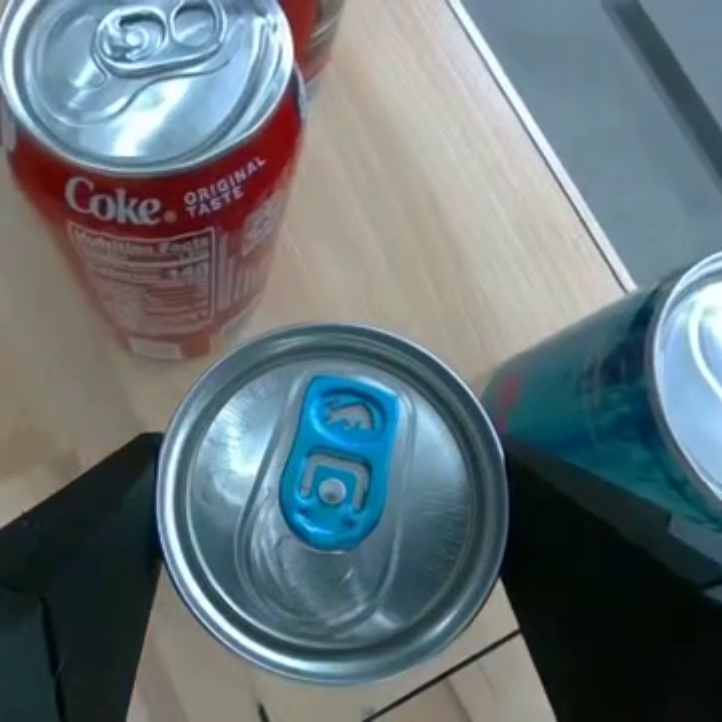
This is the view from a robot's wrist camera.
Prompt: Is the blue-topped can seen at (331,488) too wide for a parallel gripper with a 0.02 m stroke? True or false?
Response: true

Prompt: Taking the red can seen at (149,91) as the fixed target, in which direction, right or left, must the blue-topped can seen at (331,488) travel within the frame?
Response: left

Prompt: In the image, should the red can seen at (149,91) move up or down to reach the blue-topped can seen at (331,488)?
Response: down

